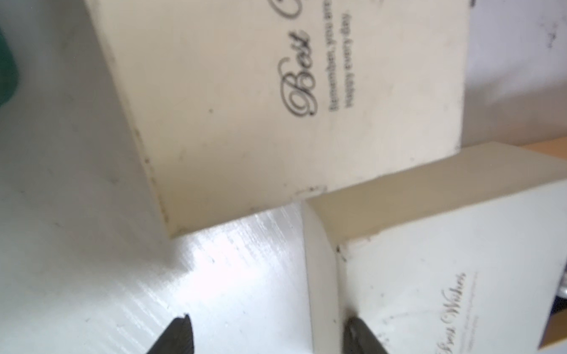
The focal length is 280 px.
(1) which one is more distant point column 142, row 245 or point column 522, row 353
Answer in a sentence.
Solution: Given point column 142, row 245 and point column 522, row 353, the farther one from the lens is point column 522, row 353.
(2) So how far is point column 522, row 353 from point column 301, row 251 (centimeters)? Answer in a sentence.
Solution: Point column 301, row 251 lies at a distance from point column 522, row 353 of about 11.6 cm.
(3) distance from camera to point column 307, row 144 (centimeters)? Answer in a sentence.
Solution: The image puts point column 307, row 144 at a depth of 6.5 cm.
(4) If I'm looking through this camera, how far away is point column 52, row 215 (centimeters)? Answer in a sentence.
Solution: Point column 52, row 215 lies at roughly 8.6 cm from the camera.
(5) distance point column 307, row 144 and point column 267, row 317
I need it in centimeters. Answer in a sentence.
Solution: A string stretched from point column 307, row 144 to point column 267, row 317 would measure 9.1 cm.
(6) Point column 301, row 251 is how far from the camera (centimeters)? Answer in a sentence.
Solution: From the lens, point column 301, row 251 is about 12.0 cm away.
